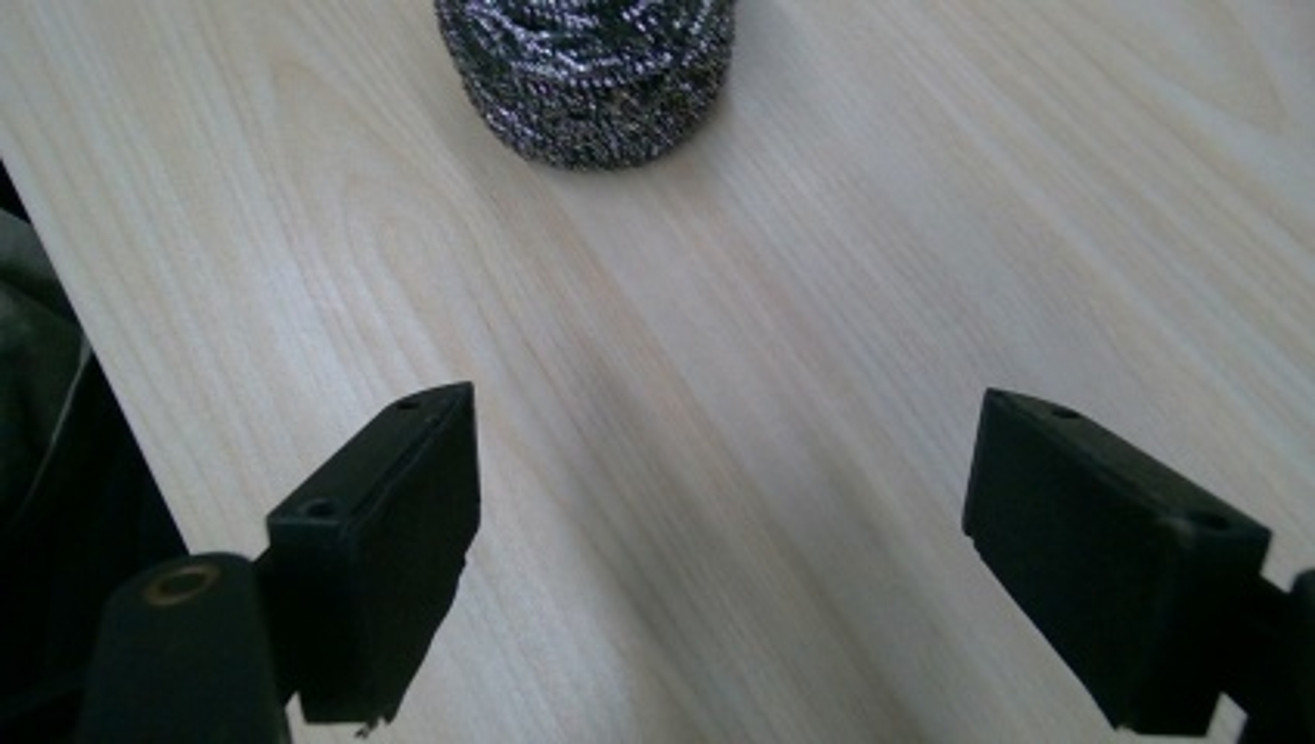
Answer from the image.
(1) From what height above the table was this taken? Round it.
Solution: 14 cm
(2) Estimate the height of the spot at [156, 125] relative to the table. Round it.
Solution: 0 cm
